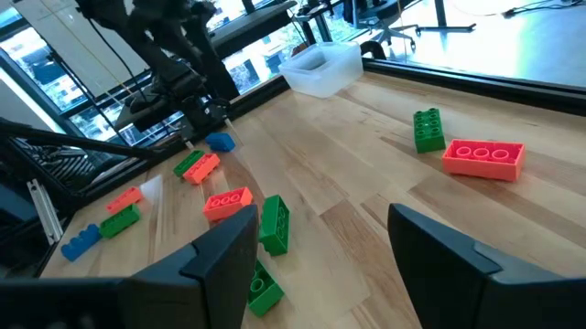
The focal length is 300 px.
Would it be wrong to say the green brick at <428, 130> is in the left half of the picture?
yes
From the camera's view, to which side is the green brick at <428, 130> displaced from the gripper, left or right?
right
